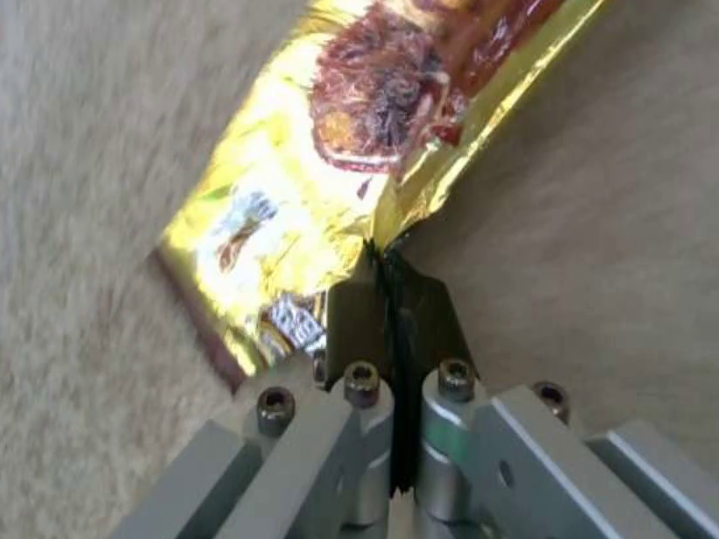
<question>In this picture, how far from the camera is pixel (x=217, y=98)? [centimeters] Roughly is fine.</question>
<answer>I'd estimate 18 centimeters.</answer>
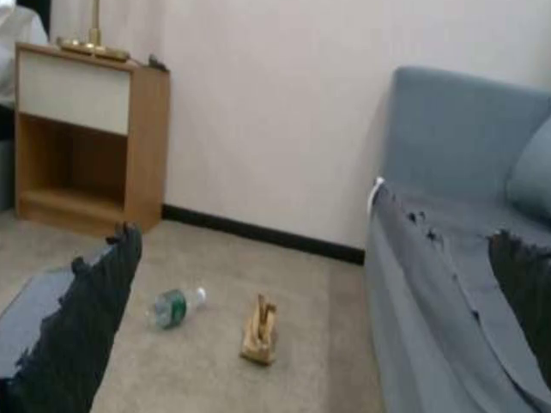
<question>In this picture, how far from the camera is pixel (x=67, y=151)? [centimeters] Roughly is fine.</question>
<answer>I'd estimate 166 centimeters.</answer>
